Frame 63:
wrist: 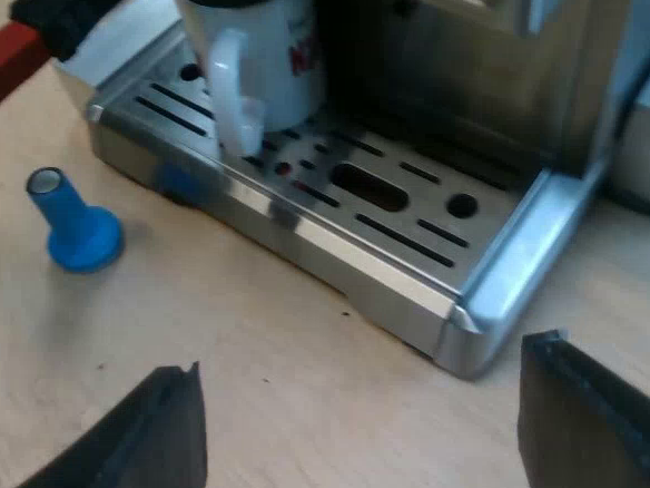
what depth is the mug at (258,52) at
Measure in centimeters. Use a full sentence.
Looking through the camera, the mug at (258,52) is about 39.4 cm away.
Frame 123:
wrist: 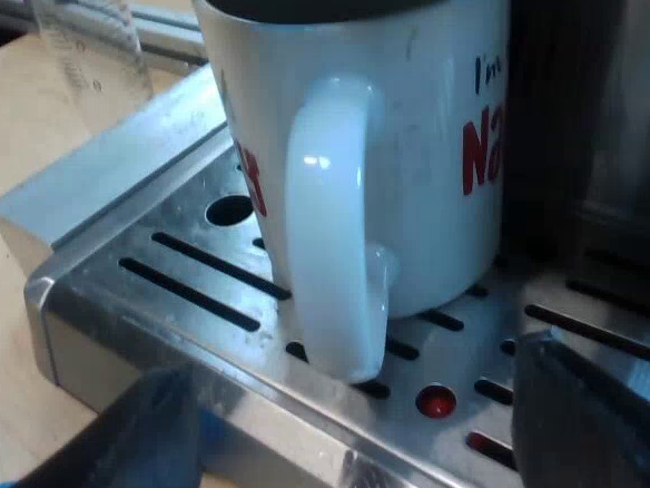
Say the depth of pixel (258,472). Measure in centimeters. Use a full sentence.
Pixel (258,472) sits 19.8 cm from the camera.
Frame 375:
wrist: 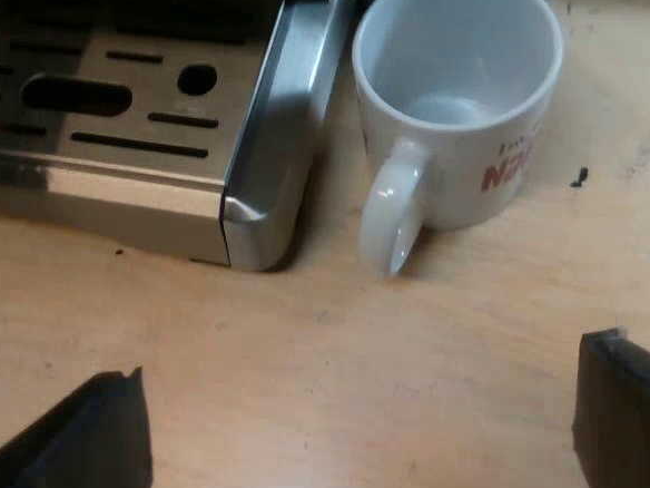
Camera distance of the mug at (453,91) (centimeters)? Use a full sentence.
Looking through the camera, the mug at (453,91) is about 35.1 cm away.
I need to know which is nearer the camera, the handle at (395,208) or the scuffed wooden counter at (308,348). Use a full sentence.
Of the handle at (395,208) and the scuffed wooden counter at (308,348), nearest the camera position is the handle.
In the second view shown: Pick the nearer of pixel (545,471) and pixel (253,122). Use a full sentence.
Depth-wise, of pixel (545,471) and pixel (253,122), the nearer is pixel (545,471).
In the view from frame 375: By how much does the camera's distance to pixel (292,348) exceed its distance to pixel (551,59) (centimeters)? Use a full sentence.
The additional distance from the camera to pixel (292,348), beyond pixel (551,59), is 6.2 cm.
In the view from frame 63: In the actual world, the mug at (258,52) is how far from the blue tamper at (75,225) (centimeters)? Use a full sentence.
Measured point to point, the mug at (258,52) and the blue tamper at (75,225) are 16.6 cm apart.
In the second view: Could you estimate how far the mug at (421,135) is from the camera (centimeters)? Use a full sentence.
The estimated depth of the mug at (421,135) from the camera is 16.7 cm.
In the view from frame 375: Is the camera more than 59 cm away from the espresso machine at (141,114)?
No
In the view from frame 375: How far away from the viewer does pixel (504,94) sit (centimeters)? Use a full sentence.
Pixel (504,94) sits 32.9 cm from the camera.
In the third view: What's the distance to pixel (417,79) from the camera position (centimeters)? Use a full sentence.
Pixel (417,79) appears at a camera distance of 33.9 cm.
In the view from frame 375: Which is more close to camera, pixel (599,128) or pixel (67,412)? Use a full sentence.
Of the two, pixel (599,128) and pixel (67,412), the one nearest the camera is pixel (67,412).
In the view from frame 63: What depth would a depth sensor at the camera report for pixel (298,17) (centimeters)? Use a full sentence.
Pixel (298,17) sits 39.5 cm from the camera.
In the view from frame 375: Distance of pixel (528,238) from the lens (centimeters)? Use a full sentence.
Seen from the camera, pixel (528,238) lies at a depth of 33.5 cm.
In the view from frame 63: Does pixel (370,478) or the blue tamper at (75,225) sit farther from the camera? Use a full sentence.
Comparing pixel (370,478) with the blue tamper at (75,225), the object at greater depth is the blue tamper at (75,225).
